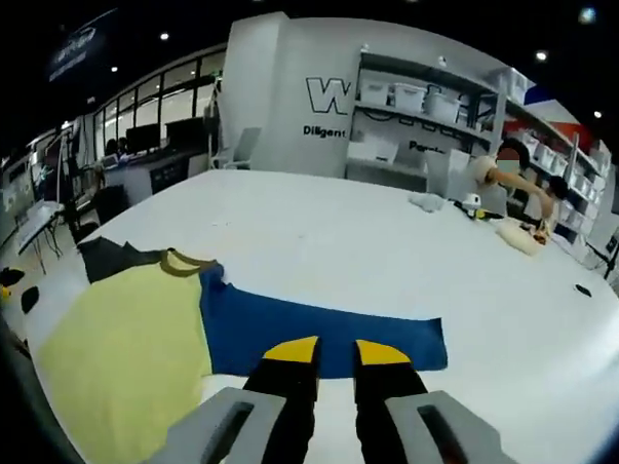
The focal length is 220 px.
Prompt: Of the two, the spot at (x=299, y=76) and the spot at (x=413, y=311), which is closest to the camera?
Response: The spot at (x=413, y=311)

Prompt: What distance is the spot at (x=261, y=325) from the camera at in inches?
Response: 10 inches

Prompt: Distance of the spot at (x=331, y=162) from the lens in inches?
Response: 100 inches

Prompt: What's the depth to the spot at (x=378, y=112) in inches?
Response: 84 inches

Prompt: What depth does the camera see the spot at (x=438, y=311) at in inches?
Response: 12 inches

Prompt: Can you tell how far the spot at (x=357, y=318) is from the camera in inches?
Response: 11 inches

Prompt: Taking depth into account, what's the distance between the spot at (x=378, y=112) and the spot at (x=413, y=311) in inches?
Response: 97 inches

